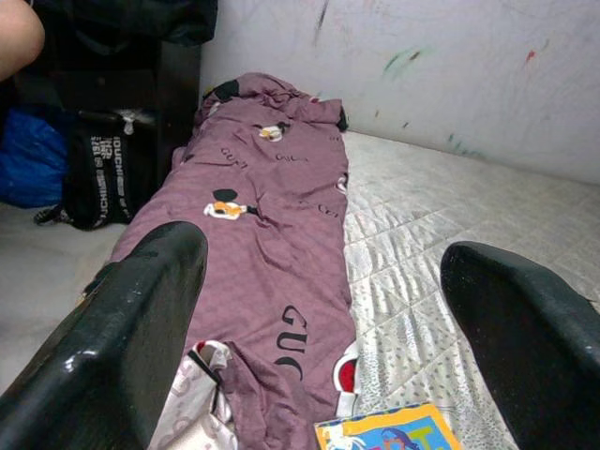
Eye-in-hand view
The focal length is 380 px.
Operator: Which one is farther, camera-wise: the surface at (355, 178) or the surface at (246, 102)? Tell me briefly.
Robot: The surface at (246, 102) is further.
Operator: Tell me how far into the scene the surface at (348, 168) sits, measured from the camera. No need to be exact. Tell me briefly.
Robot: It's roughly 117 centimeters from the lens.
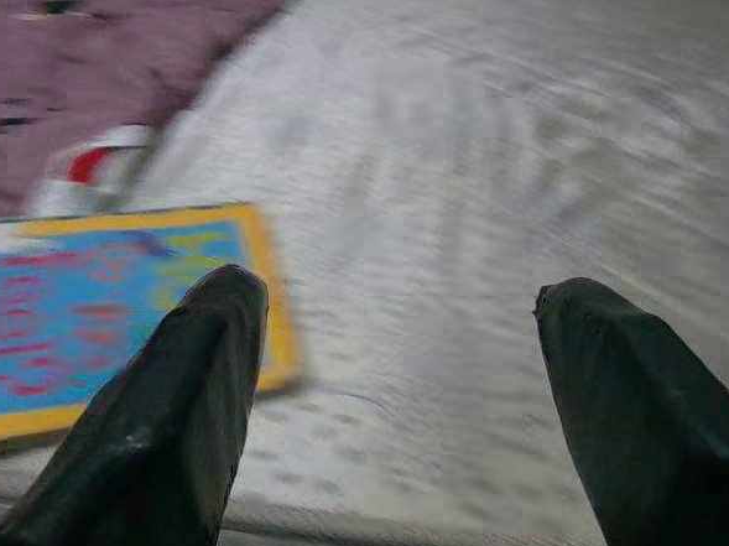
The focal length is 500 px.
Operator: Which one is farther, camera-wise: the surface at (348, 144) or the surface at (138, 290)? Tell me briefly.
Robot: The surface at (348, 144) is further.
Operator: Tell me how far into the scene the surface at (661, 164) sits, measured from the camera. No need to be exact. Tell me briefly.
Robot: It's roughly 45 centimeters from the lens.
